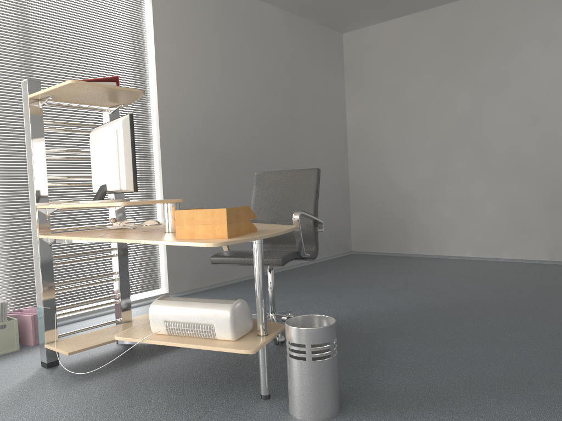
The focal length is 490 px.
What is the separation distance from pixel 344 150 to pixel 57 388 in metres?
4.95

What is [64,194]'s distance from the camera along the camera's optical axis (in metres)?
3.67

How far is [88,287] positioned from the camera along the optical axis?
3.81 metres

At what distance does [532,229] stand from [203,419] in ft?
14.8

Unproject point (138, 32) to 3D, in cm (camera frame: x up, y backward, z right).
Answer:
(154, -419, -123)

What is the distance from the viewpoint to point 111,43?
399cm

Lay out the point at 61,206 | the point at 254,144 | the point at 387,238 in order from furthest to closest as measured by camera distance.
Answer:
1. the point at 387,238
2. the point at 254,144
3. the point at 61,206

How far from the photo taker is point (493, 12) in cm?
536

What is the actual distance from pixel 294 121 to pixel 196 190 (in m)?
1.75

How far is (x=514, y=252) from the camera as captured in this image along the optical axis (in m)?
5.37

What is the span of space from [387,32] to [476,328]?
4348 millimetres

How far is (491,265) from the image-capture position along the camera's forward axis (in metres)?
5.20

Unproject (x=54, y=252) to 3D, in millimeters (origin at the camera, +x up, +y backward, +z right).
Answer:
(-311, -3609, -1679)

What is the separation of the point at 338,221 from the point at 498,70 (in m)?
2.58

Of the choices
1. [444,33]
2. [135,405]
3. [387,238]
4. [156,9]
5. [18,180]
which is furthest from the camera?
[387,238]

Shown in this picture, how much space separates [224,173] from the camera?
15.9 feet

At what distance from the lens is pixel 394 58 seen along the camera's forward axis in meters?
6.13

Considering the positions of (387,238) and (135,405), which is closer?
(135,405)

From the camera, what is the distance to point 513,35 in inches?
206

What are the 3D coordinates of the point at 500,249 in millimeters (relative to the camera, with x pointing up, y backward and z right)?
(-440, -5461, 2466)

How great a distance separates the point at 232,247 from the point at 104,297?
2.09 meters

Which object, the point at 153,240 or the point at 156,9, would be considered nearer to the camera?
the point at 153,240

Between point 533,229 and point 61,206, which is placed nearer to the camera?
point 61,206
